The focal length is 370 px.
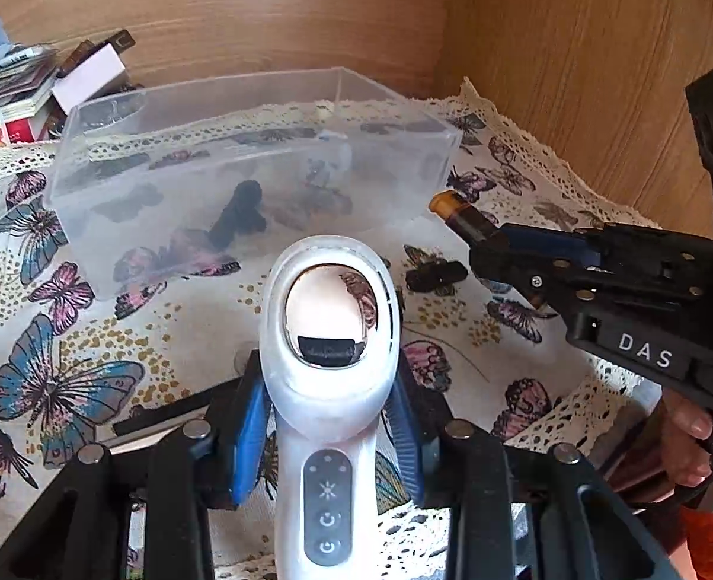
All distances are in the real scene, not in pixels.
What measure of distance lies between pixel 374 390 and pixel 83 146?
294mm

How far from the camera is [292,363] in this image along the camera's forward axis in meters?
0.093

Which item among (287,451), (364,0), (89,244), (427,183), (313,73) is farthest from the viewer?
(364,0)

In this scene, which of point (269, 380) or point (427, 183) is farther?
point (427, 183)

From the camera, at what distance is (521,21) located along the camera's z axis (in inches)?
12.56

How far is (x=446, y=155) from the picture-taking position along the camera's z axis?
24.4 centimetres

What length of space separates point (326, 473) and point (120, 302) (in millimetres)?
163

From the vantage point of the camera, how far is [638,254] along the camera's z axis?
14.1 cm

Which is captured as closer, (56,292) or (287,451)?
(287,451)

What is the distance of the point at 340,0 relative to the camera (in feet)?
1.131

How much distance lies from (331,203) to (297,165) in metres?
0.043

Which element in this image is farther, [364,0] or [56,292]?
[364,0]

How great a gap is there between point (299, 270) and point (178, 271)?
0.131 m

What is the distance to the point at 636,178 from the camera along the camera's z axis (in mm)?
279

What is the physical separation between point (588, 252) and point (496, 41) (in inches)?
14.63

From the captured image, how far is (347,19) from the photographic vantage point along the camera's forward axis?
1.211ft

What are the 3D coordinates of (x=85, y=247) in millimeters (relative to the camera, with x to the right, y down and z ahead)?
(-136, -20, 145)

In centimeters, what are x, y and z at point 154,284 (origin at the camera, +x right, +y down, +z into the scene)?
(-11.8, -0.2, 19.0)

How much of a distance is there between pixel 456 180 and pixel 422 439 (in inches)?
12.16

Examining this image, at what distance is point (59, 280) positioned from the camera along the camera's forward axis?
17.3 cm

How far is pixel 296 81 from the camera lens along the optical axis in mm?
302

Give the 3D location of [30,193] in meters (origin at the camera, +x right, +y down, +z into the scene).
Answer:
(-0.282, -0.080, 0.213)

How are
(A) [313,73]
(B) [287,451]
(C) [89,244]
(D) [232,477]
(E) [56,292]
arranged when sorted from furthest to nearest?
1. (A) [313,73]
2. (E) [56,292]
3. (C) [89,244]
4. (B) [287,451]
5. (D) [232,477]
